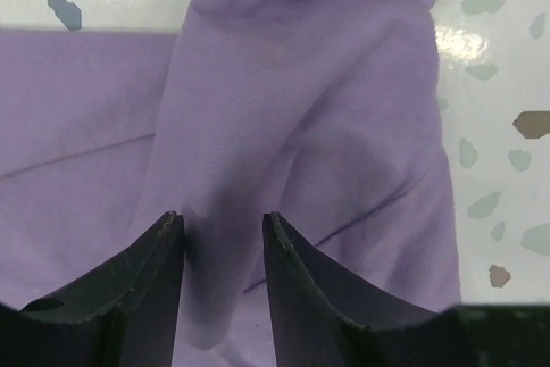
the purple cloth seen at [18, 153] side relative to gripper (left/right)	left
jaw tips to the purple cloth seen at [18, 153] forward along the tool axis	1.7 in
